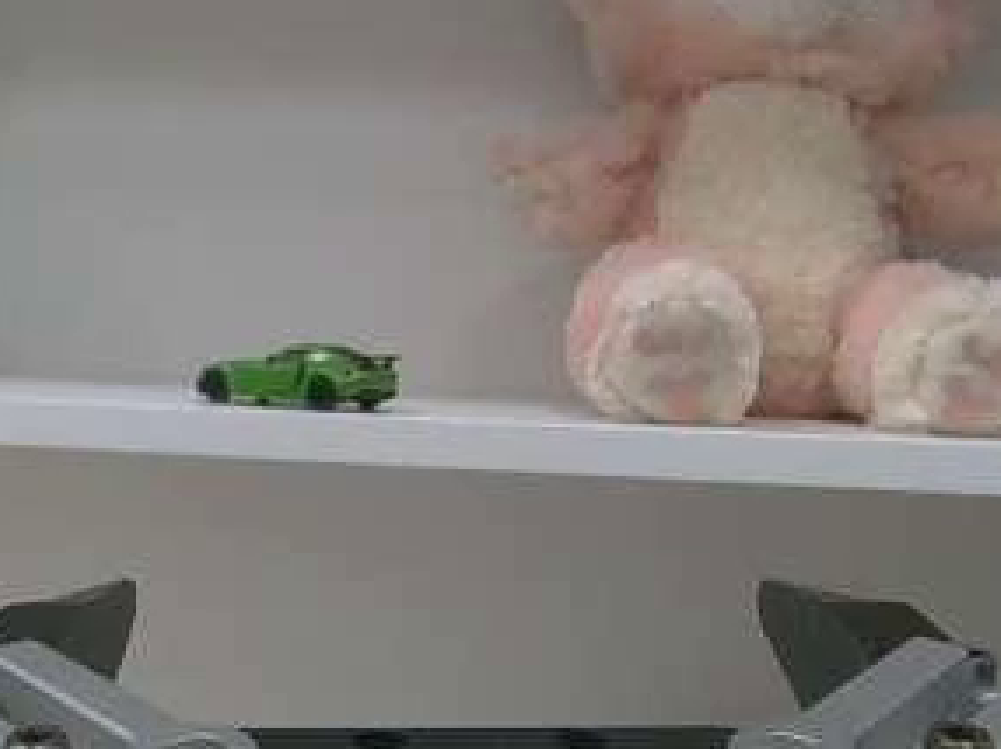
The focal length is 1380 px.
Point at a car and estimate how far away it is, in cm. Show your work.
Location: (299, 372)
Edges: (197, 378), (397, 378)
Size in pixels = 397 − 197 = 200 px
Real size ≈ 8.0 cm
Distance from the camera = focal length × real size / size in pixels = 1380 × 8.0 / 200 = 55.2 cm
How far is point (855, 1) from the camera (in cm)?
61.1
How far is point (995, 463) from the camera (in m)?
0.481
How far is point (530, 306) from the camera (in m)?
0.732
